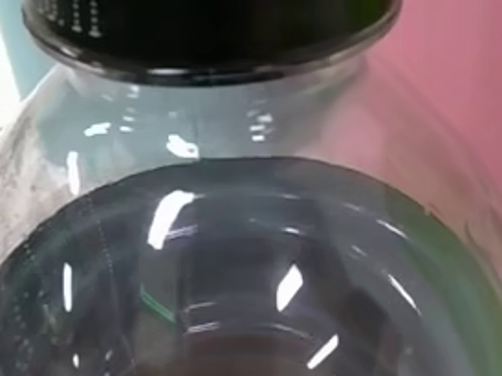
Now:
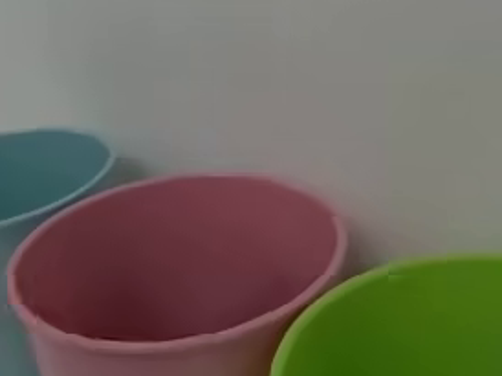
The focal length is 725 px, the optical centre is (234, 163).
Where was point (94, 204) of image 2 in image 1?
out of view
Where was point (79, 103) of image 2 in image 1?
out of view
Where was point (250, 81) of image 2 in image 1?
out of view
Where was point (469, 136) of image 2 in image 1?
out of view
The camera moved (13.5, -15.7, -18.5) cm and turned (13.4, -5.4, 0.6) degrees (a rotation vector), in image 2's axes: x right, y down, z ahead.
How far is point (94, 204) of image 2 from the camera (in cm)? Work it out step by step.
Match in image 1: out of view, so can't triangulate
Estimated depth: about 40.8 cm
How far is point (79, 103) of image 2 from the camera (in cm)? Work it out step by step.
Match in image 1: out of view, so can't triangulate
Estimated depth: about 54.5 cm
